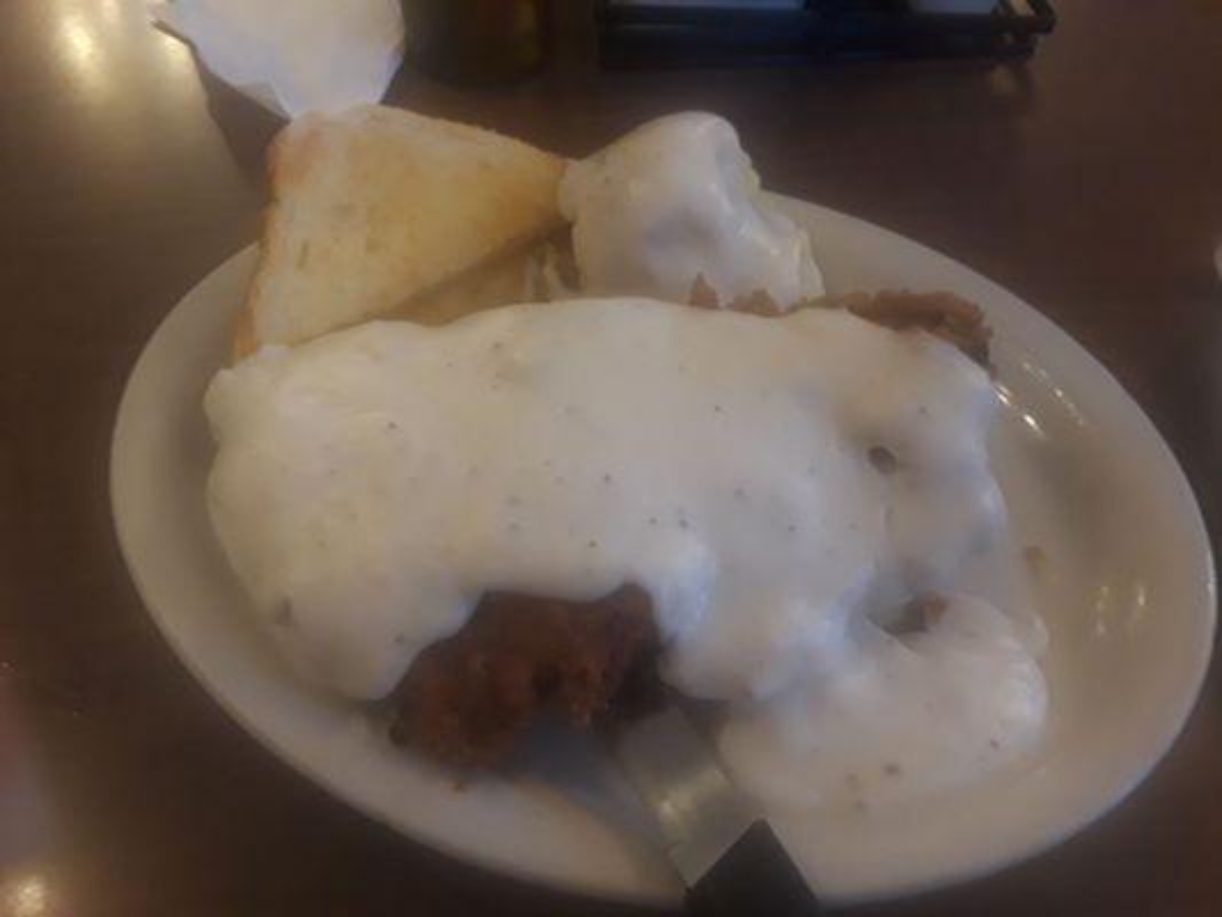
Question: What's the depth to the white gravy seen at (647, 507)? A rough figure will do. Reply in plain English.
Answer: Roughly 0.51m.

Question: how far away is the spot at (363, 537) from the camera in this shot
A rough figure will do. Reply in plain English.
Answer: Roughly 0.50m.

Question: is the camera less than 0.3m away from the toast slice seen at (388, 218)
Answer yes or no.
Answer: No.

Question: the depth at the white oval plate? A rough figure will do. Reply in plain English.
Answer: Estimated at 0.49m.

